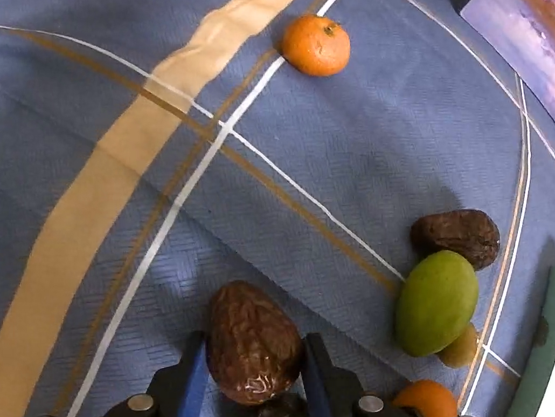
Width across the wrinkled brown avocado @ (252,348), please.
Answer:
0.032 m
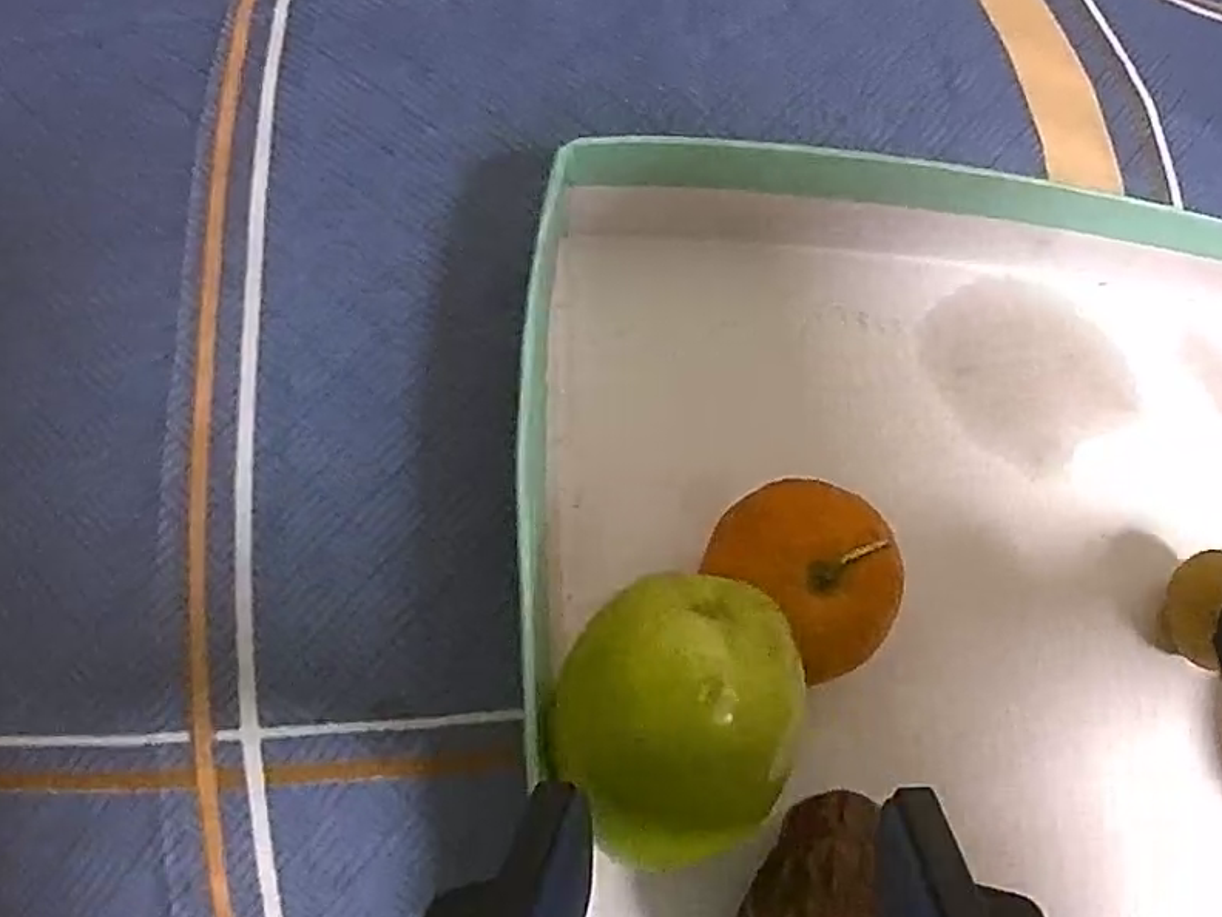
Width across the green apple @ (682,715), please.
Answer:
0.035 m
